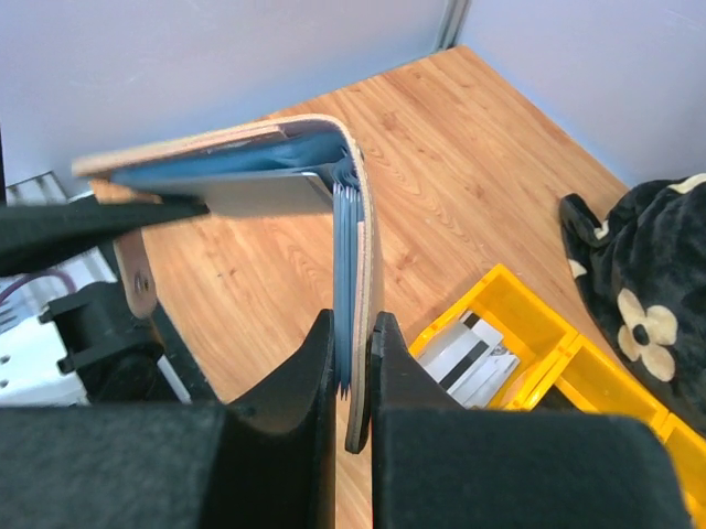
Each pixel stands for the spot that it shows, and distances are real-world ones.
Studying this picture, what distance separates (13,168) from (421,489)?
71.8 cm

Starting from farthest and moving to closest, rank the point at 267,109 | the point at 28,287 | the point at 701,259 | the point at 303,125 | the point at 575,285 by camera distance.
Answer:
the point at 267,109 → the point at 575,285 → the point at 28,287 → the point at 701,259 → the point at 303,125

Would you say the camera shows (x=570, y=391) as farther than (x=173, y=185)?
Yes

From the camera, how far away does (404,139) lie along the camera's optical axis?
2.450 ft

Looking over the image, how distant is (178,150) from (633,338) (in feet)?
1.941

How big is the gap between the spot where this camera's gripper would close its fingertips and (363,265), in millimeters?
38

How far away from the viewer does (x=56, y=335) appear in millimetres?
378

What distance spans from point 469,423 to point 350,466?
0.020 meters

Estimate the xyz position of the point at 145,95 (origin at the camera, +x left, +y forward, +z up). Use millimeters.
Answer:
(267, 624, 219)

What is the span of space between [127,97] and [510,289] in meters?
0.530

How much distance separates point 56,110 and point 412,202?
0.457 meters

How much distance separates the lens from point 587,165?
2.542ft

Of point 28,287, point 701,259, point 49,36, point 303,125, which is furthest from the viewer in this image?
point 28,287

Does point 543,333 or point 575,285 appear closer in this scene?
point 543,333

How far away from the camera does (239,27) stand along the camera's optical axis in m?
0.629

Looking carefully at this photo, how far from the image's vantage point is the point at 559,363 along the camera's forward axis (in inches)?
19.52

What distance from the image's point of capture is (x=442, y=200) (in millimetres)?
694

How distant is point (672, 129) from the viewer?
2.211 feet

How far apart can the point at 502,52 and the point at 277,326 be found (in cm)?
65.1

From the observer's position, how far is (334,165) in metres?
0.126

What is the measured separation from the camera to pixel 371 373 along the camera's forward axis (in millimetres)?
98

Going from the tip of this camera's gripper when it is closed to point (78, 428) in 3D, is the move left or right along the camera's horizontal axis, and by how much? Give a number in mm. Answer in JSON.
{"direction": "left", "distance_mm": 22}

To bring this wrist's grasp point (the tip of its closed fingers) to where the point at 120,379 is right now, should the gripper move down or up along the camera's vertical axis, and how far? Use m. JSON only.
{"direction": "down", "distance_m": 0.075}

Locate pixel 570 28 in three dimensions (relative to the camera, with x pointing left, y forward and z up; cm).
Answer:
(-34.7, 72.6, 37.6)

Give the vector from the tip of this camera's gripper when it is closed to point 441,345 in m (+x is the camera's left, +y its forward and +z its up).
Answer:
(-0.104, 0.412, -0.078)

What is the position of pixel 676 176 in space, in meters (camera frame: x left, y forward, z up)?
(-0.503, 0.701, 0.136)

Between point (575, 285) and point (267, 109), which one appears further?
point (267, 109)
